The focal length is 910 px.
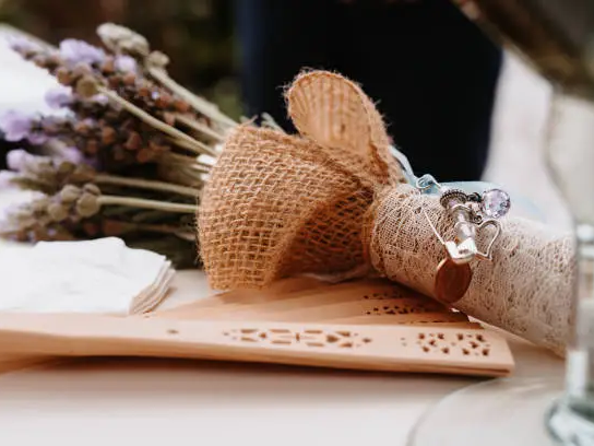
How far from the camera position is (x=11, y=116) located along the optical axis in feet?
2.36

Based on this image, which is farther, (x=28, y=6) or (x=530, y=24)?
(x=28, y=6)

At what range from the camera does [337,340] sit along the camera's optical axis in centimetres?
49

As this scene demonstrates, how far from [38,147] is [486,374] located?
31.9 inches

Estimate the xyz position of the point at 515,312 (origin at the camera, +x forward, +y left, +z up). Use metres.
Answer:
(0.50, -0.12, -0.05)

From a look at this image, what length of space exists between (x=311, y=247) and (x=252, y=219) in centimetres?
6

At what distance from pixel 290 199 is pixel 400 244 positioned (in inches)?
3.1

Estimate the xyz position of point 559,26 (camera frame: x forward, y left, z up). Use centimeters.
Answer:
(34, -10, 7)

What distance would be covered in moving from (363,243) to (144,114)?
0.20 metres

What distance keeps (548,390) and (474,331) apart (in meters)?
0.06

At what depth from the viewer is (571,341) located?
389mm

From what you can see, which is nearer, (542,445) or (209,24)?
(542,445)

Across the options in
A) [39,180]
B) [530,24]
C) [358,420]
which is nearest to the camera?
[530,24]

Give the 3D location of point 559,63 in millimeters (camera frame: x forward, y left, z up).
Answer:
(348, -101, 61)

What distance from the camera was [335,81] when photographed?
24.6 inches

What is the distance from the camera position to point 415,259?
558 mm

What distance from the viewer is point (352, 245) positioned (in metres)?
0.63

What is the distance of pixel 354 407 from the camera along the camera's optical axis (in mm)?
447

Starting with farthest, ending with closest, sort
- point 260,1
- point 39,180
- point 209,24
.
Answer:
point 209,24
point 260,1
point 39,180

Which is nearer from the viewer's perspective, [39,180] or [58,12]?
[39,180]

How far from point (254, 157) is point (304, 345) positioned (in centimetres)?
17

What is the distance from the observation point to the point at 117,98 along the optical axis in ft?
2.23

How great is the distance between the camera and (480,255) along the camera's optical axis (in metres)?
0.51
